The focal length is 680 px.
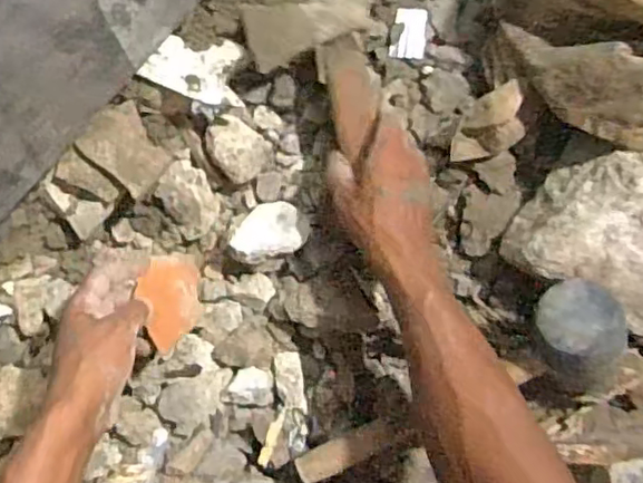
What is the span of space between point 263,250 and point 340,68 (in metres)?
0.165

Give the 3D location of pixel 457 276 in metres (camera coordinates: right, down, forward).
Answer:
(0.129, 0.034, 0.651)

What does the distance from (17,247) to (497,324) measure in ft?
1.450

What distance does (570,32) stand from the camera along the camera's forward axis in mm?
562

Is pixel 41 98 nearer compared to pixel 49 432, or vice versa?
pixel 49 432

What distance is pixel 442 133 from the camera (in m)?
0.632

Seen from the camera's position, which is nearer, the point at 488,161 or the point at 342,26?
the point at 342,26

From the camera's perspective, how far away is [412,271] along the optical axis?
498 millimetres

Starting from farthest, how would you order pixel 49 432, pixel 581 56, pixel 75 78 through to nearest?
pixel 75 78 → pixel 581 56 → pixel 49 432

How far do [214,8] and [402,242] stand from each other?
0.265m

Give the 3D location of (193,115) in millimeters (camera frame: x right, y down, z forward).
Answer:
(-119, -116, 630)

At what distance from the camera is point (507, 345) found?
0.643 meters

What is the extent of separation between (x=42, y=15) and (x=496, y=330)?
497 millimetres

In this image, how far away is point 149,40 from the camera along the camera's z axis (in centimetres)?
56.3

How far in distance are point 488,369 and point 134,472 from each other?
322 millimetres

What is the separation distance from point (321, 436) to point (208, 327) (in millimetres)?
150

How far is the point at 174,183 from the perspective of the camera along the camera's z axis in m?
0.602

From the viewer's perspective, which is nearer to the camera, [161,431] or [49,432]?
[49,432]

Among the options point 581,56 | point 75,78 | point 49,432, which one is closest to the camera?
point 49,432

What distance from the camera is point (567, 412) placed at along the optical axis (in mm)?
636

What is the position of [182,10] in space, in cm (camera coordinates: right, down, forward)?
(-11.5, -18.9, 56.6)

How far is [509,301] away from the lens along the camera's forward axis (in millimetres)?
637

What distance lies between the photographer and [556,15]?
21.93 inches
